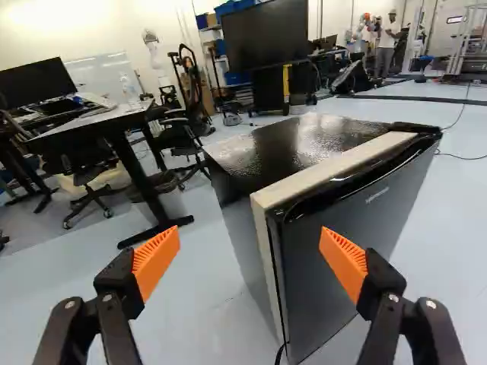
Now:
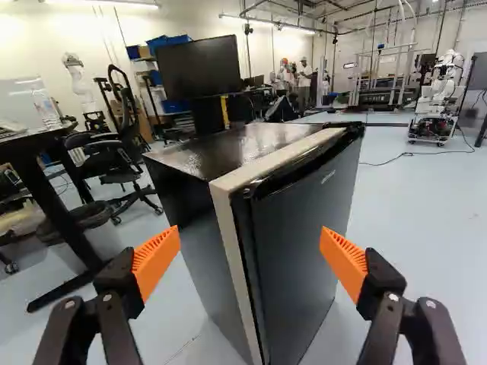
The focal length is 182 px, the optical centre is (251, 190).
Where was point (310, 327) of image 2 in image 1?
[336, 322]
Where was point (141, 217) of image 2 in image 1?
[200, 186]
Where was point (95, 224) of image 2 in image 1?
[166, 190]
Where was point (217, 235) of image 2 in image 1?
[254, 233]
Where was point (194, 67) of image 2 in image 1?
[258, 33]
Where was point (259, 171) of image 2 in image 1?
[300, 188]
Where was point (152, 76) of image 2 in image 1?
[217, 46]
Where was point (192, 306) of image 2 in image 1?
[233, 272]
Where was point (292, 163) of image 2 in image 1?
[335, 182]
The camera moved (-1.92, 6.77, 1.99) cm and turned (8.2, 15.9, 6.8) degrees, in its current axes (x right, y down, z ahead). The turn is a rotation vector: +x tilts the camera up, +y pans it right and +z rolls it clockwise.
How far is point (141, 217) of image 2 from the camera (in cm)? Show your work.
Match in image 1: (200, 186)
Lens distortion: small
Without the rotation = (200, 186) rotated by (-8.2, -15.9, -6.8) degrees = (140, 224)
Parallax in y = 224 - 217 = 7 px, too small to triangulate
Depth by eye: about 164.0 cm
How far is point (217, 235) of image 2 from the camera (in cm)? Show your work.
Match in image 1: (254, 233)
Lens distortion: small
Without the rotation = (254, 233) rotated by (-8.2, -15.9, -6.8) degrees = (209, 266)
Parallax in y = 266 - 235 = 31 px
Pixels from centre = 266 - 190 = 76 px
Depth = (focal length * move down - pixels from centre * move ahead) / parallax = (182 * 6.77 - 76 * 1.99) / 31 = (1232.14 - 151.24) / 31 = 1080.9 / 31 = 34.9 cm
